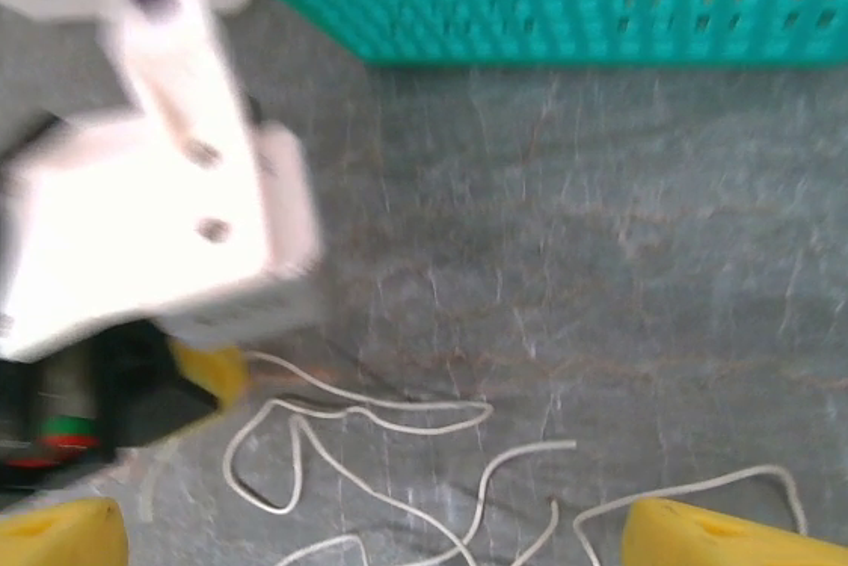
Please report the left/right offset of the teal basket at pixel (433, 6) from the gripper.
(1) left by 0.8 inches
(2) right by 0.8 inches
(2) right by 0.8 inches
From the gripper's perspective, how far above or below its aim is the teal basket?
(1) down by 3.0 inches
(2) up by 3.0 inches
(2) up by 3.0 inches
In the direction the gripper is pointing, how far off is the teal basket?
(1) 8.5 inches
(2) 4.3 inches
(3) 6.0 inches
(3) 6.0 inches
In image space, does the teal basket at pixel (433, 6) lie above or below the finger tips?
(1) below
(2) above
(2) above
